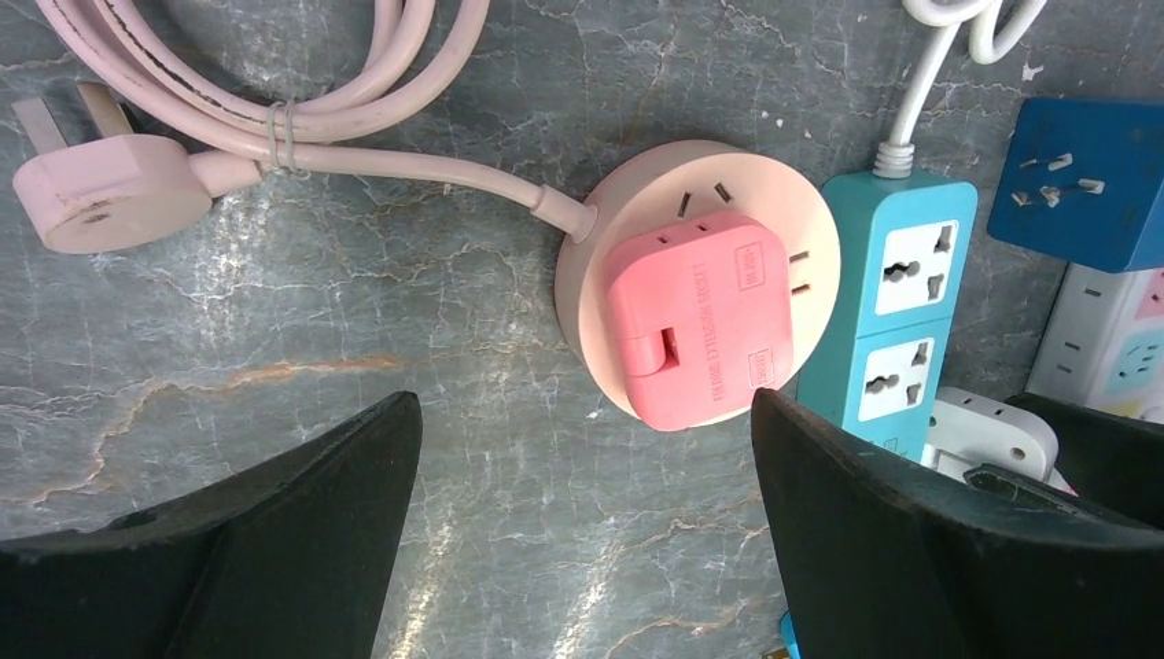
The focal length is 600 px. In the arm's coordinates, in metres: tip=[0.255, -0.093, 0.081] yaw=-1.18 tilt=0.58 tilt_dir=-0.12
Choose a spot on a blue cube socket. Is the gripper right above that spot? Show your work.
Blue cube socket: pixel (1076, 212)
Spot straight below the gripper: (522, 309)
Error right in the picture ≈ 0.214 m
Error up in the picture ≈ 0.029 m
Picture right, in the arm's axes = (cos(yaw), sin(yaw)) = (cos(-1.18), sin(-1.18)) = (0.381, -0.925)
Picture up, in the arm's axes = (-sin(yaw), cos(yaw)) = (0.925, 0.381)
Move = error right × picture right + error up × picture up = 0.214 × (0.381, -0.925) + 0.029 × (0.925, 0.381) = (0.108, -0.187) m
Target = tip + move = (0.255, -0.093) + (0.108, -0.187) = (0.363, -0.280) m
Distance to move = √(0.108² + (-0.187)²) = 0.216 m
Lined up (within 0.02 m)? 0.216 ≥ 0.02, so no
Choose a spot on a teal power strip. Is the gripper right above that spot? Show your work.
Teal power strip: pixel (870, 371)
Spot straight below the gripper: (522, 309)
Error right in the picture ≈ 0.134 m
Error up in the picture ≈ -0.032 m
Picture right, in the arm's axes = (cos(yaw), sin(yaw)) = (cos(-1.18), sin(-1.18)) = (0.381, -0.925)
Picture up, in the arm's axes = (-sin(yaw), cos(yaw)) = (0.925, 0.381)
Move = error right × picture right + error up × picture up = 0.134 × (0.381, -0.925) + (-0.032) × (0.925, 0.381) = (0.021, -0.136) m
Target = tip + move = (0.255, -0.093) + (0.021, -0.136) = (0.276, -0.229) m
Distance to move = √(0.021² + (-0.136)²) = 0.138 m
Lined up (within 0.02 m)? 0.138 ≥ 0.02, so no
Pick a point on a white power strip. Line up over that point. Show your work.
White power strip: pixel (1101, 349)
Spot straight below the gripper: (522, 309)
Error right in the picture ≈ 0.276 m
Error up in the picture ≈ -0.044 m
Picture right, in the arm's axes = (cos(yaw), sin(yaw)) = (cos(-1.18), sin(-1.18)) = (0.381, -0.925)
Picture up, in the arm's axes = (-sin(yaw), cos(yaw)) = (0.925, 0.381)
Move = error right × picture right + error up × picture up = 0.276 × (0.381, -0.925) + (-0.044) × (0.925, 0.381) = (0.064, -0.272) m
Target = tip + move = (0.255, -0.093) + (0.064, -0.272) = (0.319, -0.365) m
Distance to move = √(0.064² + (-0.272)²) = 0.279 m
Lined up before the move (within 0.02 m)? 0.279 ≥ 0.02, so no
